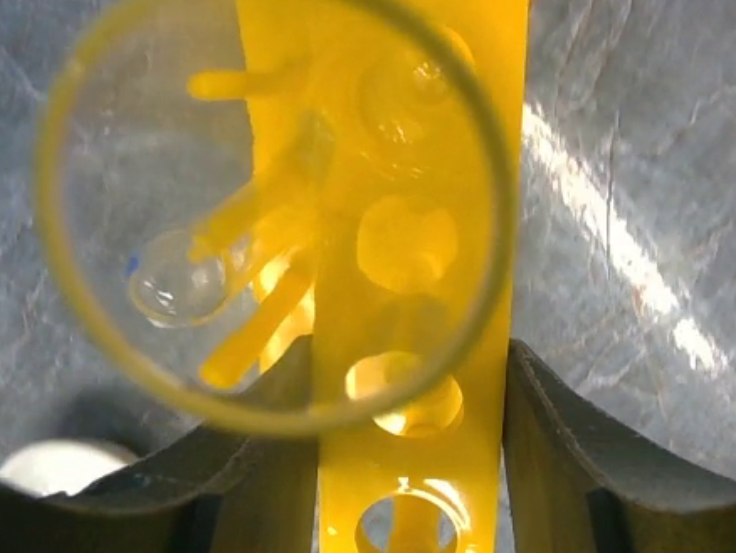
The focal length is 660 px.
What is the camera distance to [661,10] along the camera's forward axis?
18.7 centimetres

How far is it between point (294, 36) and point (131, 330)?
0.499ft

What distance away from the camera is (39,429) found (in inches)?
9.98

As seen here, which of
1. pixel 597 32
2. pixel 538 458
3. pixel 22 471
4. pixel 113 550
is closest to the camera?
pixel 113 550

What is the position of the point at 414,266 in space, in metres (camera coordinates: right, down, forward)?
(0.009, -0.002, 0.120)

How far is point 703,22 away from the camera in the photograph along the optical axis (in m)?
0.186

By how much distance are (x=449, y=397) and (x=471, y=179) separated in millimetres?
42

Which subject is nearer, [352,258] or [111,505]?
[111,505]

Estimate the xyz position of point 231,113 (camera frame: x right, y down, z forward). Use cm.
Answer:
(-4.2, -5.0, 20.5)

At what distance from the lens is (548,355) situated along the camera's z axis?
22.2 cm

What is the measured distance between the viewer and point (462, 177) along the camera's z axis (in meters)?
0.115

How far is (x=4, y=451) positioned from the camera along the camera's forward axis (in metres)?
0.258

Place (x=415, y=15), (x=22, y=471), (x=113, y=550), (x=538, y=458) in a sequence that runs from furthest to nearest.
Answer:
1. (x=22, y=471)
2. (x=415, y=15)
3. (x=538, y=458)
4. (x=113, y=550)

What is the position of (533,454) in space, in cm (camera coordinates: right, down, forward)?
(2.3, 2.5, 8.9)

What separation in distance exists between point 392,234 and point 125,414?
169mm

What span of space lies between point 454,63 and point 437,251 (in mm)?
33

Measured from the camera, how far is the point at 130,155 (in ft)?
0.702

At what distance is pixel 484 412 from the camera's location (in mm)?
127

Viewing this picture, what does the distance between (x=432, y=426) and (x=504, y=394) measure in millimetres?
16

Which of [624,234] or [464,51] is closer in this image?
[464,51]

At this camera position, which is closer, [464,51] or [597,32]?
[464,51]

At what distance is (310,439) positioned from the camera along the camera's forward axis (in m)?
0.111

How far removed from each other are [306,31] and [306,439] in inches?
2.69
